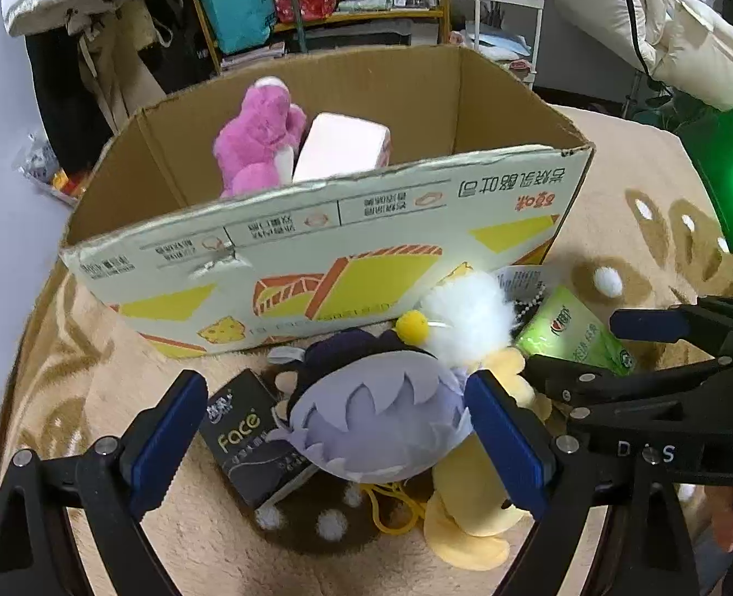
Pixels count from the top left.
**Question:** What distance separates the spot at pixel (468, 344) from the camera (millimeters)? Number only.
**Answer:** 155

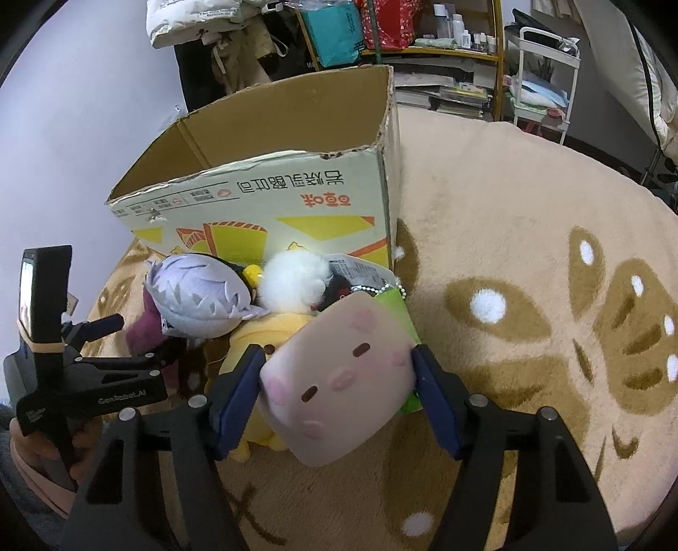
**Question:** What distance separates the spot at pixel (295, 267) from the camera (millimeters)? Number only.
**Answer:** 161

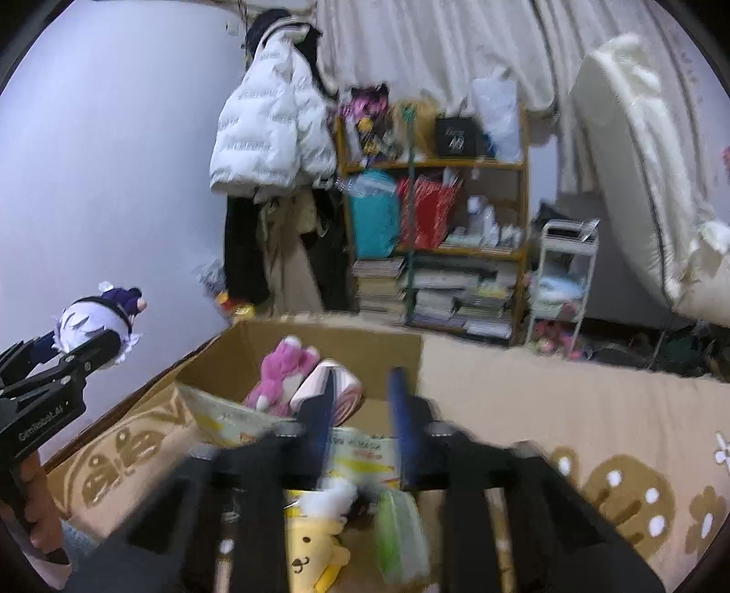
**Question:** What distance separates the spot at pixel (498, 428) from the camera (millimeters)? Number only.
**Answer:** 299

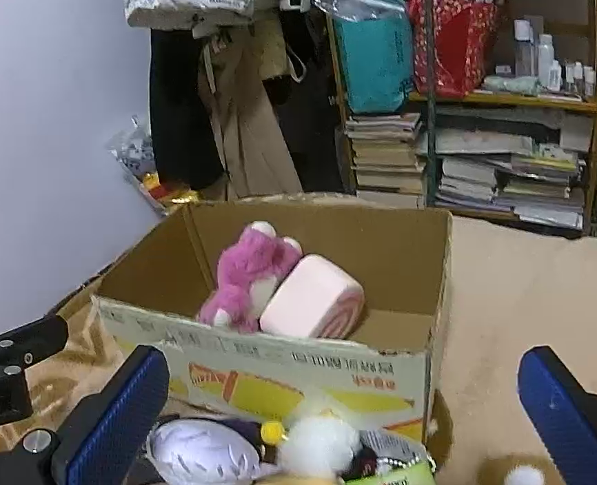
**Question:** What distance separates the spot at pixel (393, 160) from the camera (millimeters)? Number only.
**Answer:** 1125

